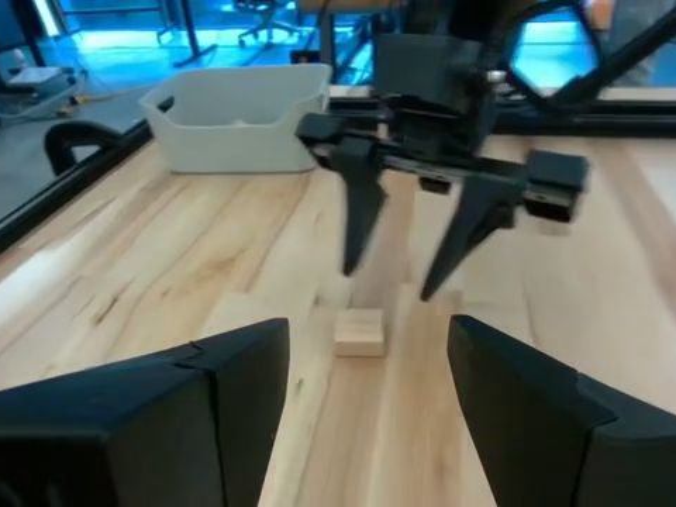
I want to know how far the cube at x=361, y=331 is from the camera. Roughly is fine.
The range from the camera to the cube at x=361, y=331 is 289 millimeters.

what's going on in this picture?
a small pale block sits on a wooden table between the dark jaws of a gripper, with another black robot gripper just above it and a light-coloured bin behind.

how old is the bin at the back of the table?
can't tell its age from a photo.

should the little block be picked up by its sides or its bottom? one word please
sides

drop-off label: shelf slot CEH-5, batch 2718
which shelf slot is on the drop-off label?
slot CEH-5

